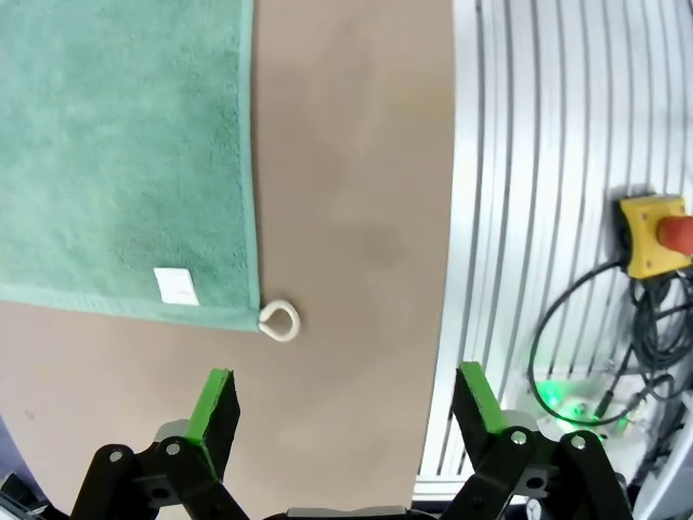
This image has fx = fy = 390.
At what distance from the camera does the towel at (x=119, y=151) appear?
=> It's roughly 25.6 cm from the lens.
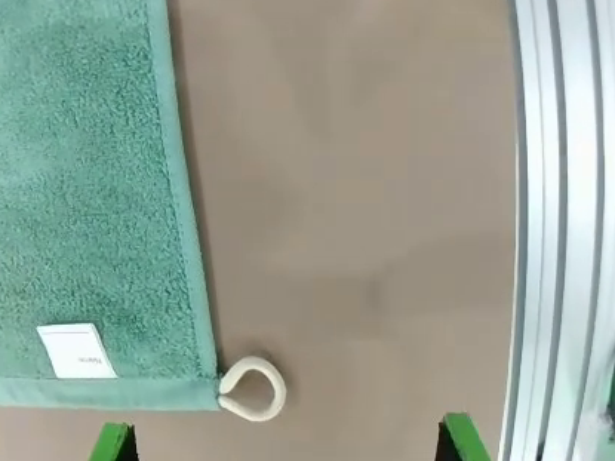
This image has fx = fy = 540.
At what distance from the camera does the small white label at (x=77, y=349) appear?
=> It's roughly 23.2 cm from the lens.
